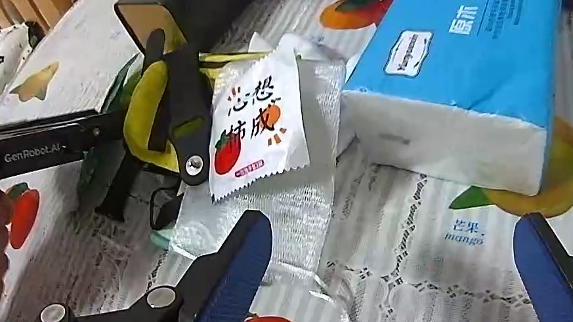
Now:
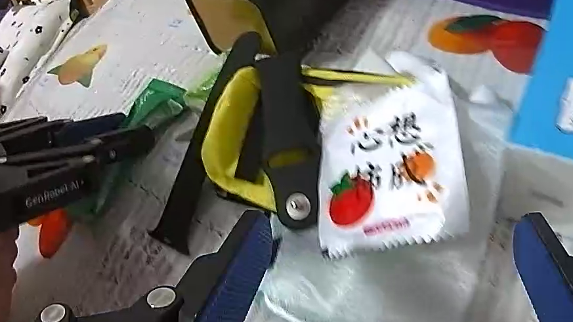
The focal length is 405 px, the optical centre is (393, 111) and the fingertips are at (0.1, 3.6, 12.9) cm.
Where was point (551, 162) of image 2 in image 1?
[382, 102]
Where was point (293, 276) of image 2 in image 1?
[191, 222]
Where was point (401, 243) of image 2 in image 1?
[257, 179]
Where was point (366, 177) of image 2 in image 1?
[236, 131]
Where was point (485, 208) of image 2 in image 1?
[328, 146]
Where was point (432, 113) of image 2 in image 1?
[282, 73]
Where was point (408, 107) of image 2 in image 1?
[267, 72]
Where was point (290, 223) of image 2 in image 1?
[190, 181]
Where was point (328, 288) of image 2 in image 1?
[217, 229]
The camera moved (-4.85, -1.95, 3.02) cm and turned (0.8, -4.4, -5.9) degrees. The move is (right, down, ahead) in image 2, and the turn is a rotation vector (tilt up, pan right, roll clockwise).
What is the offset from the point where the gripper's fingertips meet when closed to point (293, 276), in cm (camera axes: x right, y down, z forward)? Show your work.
In image 1: (191, 222)
Lens distortion: too large to triangulate
Estimated depth: about 14.9 cm
Right of the camera: about -4.0 cm
Down from the camera: about 6.6 cm
Offset = (right, down, depth) - fingertips = (-4.0, 6.6, 14.9) - (0.1, 3.6, 12.9) = (-4.1, 3.0, 2.0) cm
Between the fingers? no
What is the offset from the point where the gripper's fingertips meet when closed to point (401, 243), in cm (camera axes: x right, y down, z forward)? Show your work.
In image 1: (257, 179)
Lens distortion: small
With the camera's turn undone = (257, 179) rotated by (-0.8, 4.4, 5.9) degrees = (284, 171)
Shift in x = 284 - 401 = -117 px
Pixels from centre = 284 - 393 = -109 px
Depth = (focal length * move right - pixels from centre * move ahead) / shift = (405 * (-4.85) - (-109) * 3.02) / (-117) = (-1964.25 - (-329.18)) / (-117) = -1635.07 / (-117) = 14.0 cm
Right of the camera: about 0.3 cm
Down from the camera: about 4.7 cm
Offset = (right, down, depth) - fingertips = (0.3, 4.7, 14.0) - (0.1, 3.6, 12.9) = (0.2, 1.1, 1.1) cm
Between the fingers? maybe
